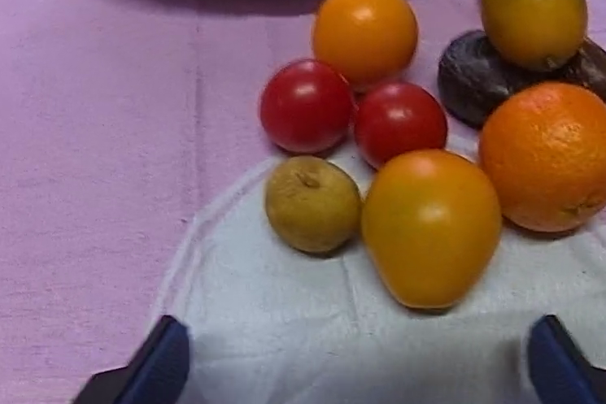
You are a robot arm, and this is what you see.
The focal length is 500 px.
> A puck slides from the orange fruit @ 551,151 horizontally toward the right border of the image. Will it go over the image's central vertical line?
no
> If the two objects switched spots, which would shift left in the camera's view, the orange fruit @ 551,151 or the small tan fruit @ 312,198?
the orange fruit
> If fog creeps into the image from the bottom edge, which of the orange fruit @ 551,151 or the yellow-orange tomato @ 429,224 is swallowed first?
the yellow-orange tomato
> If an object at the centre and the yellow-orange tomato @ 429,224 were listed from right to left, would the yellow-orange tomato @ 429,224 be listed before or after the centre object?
before
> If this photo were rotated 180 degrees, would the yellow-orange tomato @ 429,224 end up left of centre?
yes
